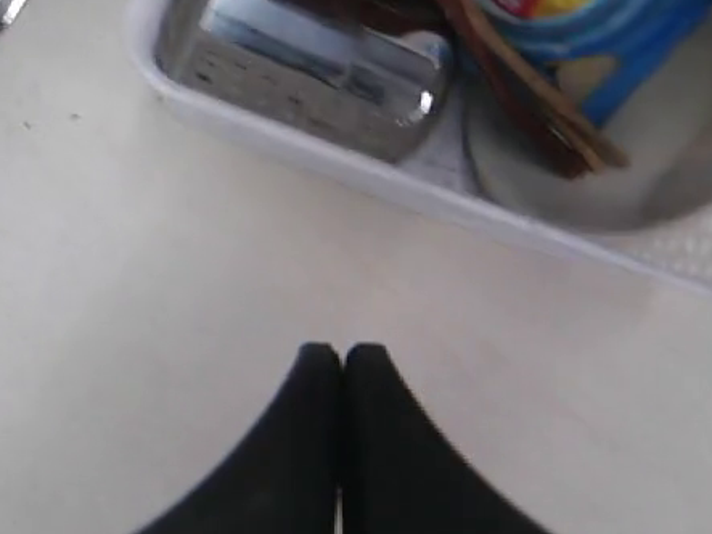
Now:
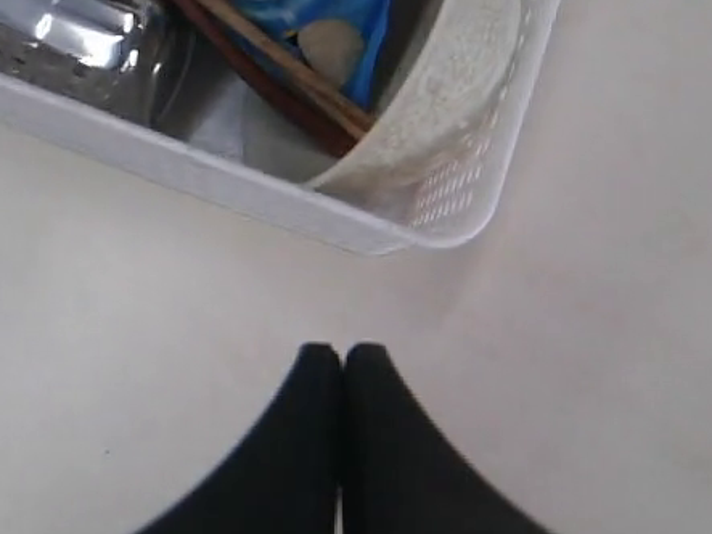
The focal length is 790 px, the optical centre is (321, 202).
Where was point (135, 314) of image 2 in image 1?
[368, 334]
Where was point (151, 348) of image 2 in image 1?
hidden
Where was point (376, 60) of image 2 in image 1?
[632, 92]
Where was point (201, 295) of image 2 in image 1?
[427, 312]
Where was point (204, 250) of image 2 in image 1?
[428, 267]
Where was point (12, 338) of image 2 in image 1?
[255, 363]
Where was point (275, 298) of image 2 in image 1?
[494, 312]
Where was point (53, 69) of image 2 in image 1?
[345, 116]
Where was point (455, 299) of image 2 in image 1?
[651, 307]
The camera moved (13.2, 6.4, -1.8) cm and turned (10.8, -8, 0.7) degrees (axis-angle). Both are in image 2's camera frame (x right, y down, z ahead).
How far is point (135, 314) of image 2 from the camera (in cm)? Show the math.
In image 1: (368, 334)
Lens distortion: small
Without the rotation = (368, 334) rotated by (-10.8, 8, -0.7) degrees = (489, 497)
Parallax in x = 489 − 135 = 354 px
Pixels from centre = 489 − 321 = 168 px
Depth = (focal length × move right − pixels from centre × move ahead) ÷ parallax = (790 × 13.2 − 168 × (-1.8)) ÷ 354 = (10428 − (-302.4)) ÷ 354 = 10730.4 ÷ 354 = 30.3 cm
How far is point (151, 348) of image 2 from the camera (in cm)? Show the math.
In image 1: hidden, so can't triangulate
Depth ≈ 30.3 cm
